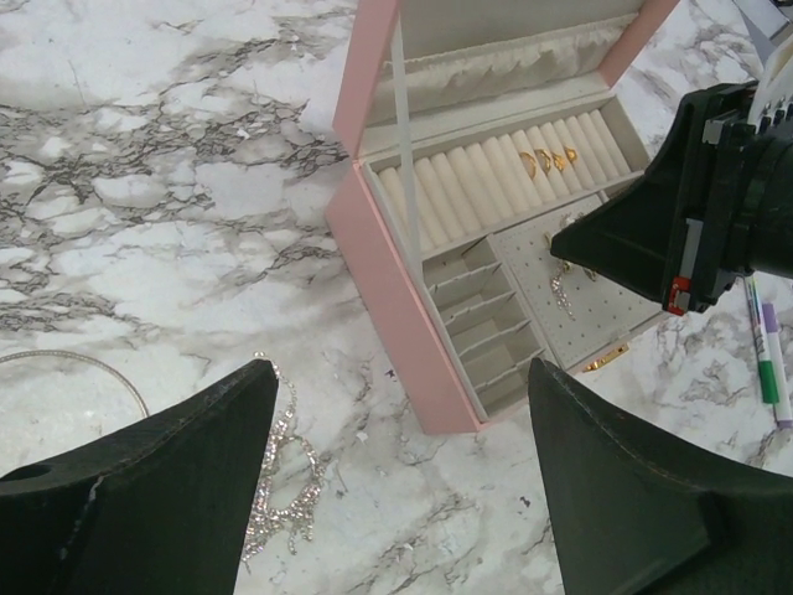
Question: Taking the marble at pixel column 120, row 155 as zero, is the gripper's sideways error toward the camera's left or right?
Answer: Right.

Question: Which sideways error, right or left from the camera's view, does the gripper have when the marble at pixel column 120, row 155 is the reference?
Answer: Right.

